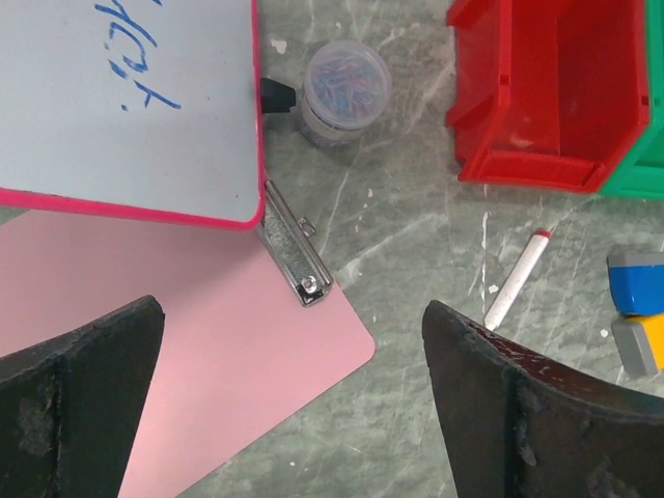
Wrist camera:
Which of these is closer to the viewer: the pink clipboard near column 213, row 353 or the whiteboard near column 57, row 93? -> The whiteboard
So how far away from us is pixel column 483, row 395 in this picture? Use m. A rough figure will do. -> 0.10 metres
What depth does the camera see pixel column 256, row 455 at? Use m. A rough figure will do. -> 0.32 metres
I'd like the distance from the camera to the white marker near column 519, row 278. Use m. A rough figure will do. -> 0.37 metres
